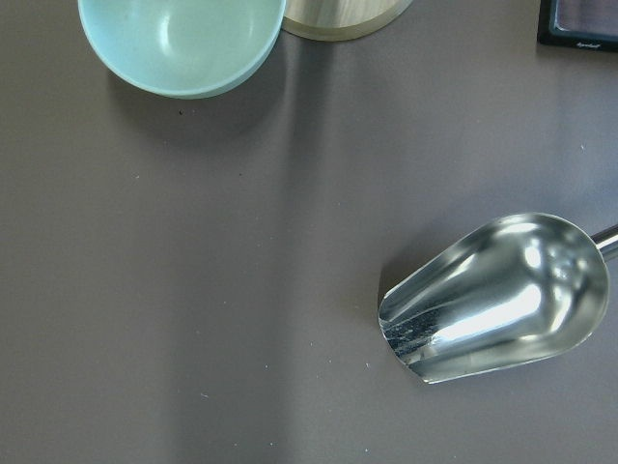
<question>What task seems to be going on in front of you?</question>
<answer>No task is clearly under way, as the items are just resting on the surface.</answer>
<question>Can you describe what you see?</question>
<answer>I see a shiny metal scoop on a dark grey surface, with a pale green bowl, a round light-coloured object and the corner of a dark-framed item along the top edge.</answer>
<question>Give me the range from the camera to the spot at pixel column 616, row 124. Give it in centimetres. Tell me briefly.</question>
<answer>Roughly 35.9 cm from the viewpoint.</answer>
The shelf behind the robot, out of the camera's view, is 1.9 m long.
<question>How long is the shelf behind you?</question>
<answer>1.9 m</answer>
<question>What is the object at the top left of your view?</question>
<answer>It is a pale mint-green bowl, partly cut off by the top edge.</answer>
